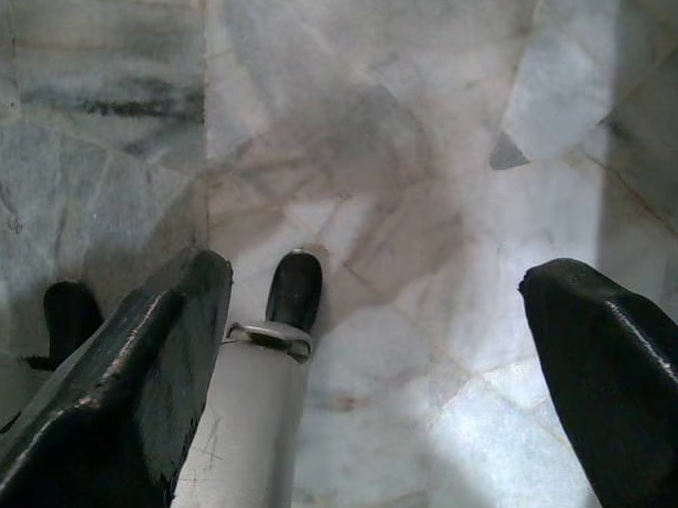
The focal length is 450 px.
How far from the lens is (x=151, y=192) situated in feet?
2.104

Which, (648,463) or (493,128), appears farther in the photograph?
(493,128)

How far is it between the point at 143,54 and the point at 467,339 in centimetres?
62.1

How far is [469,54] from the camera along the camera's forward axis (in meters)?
0.644

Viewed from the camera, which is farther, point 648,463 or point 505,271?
point 505,271

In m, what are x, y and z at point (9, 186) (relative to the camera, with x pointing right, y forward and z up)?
(-0.472, 0.637, 0.096)

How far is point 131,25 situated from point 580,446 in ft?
2.419

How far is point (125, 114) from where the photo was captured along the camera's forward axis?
635 millimetres

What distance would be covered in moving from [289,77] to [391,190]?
0.218 m

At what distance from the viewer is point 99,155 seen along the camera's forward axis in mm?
637

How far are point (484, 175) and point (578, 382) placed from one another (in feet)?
2.006

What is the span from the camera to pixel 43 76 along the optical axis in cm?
63.1

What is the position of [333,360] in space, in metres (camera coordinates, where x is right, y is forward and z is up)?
(-0.008, 0.657, -0.157)

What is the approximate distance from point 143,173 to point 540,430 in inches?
27.29

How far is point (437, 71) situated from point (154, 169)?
0.429m

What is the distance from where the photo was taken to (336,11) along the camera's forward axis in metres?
0.637

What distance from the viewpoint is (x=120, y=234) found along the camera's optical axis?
0.643 metres

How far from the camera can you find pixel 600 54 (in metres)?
0.657

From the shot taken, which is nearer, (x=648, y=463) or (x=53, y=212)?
(x=648, y=463)

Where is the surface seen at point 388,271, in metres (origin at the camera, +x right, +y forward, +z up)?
(0.072, 0.655, -0.026)

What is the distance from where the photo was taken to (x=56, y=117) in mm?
634
